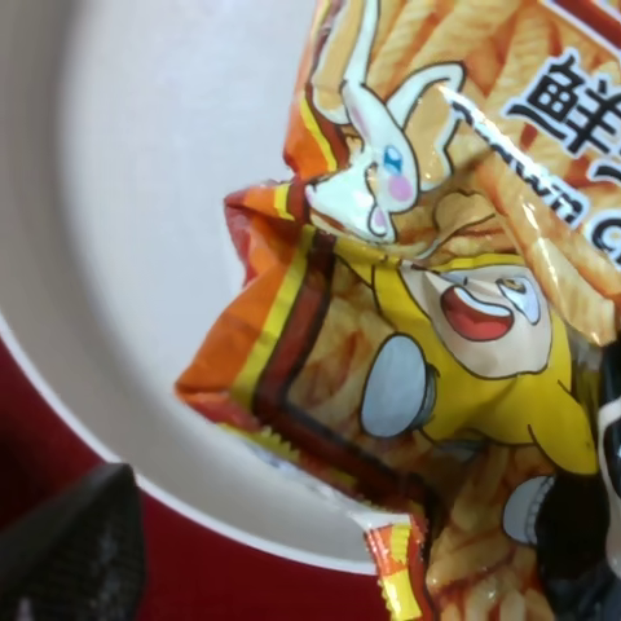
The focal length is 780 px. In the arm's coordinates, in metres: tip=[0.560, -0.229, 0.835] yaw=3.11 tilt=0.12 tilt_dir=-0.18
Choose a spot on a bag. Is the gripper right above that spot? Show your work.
Bag: at (516, 325)
Spot straight below the gripper: (461, 360)
Offset right in the image ~ 0.012 m
Offset up in the image ~ 0.004 m
Image right, in the arm's axes = (cos(yaw), sin(yaw)) = (cos(3.11), sin(3.11)) = (-1.000, 0.032)
Image up, in the arm's axes = (-sin(yaw), cos(yaw)) = (-0.032, -1.000)
Move = offset right * image right + offset up * image up = 0.012 * (-1.000, 0.032) + 0.004 * (-0.032, -1.000) = (-0.012, -0.004) m
Target = tip + move = (0.560, -0.229) + (-0.012, -0.004) = (0.548, -0.233) m
Length of the move = sqrt((-0.012)**2 + (-0.004)**2) = 0.013 m
Lined up (within 0.02 m)? 0.013 < 0.02, so yes
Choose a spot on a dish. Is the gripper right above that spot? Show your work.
Dish: at (155, 194)
Spot straight below the gripper: (461, 360)
Offset right in the image ~ -0.086 m
Offset up in the image ~ 0.026 m
Image right, in the arm's axes = (cos(yaw), sin(yaw)) = (cos(3.11), sin(3.11)) = (-1.000, 0.032)
Image up, in the arm's axes = (-sin(yaw), cos(yaw)) = (-0.032, -1.000)
Move = offset right * image right + offset up * image up = -0.086 * (-1.000, 0.032) + 0.026 * (-0.032, -1.000) = (0.085, -0.029) m
Target = tip + move = (0.560, -0.229) + (0.085, -0.029) = (0.645, -0.258) m
Length of the move = sqrt(0.085**2 + (-0.029)**2) = 0.090 m
Lined up (within 0.02 m)? 0.090 >= 0.02, so no
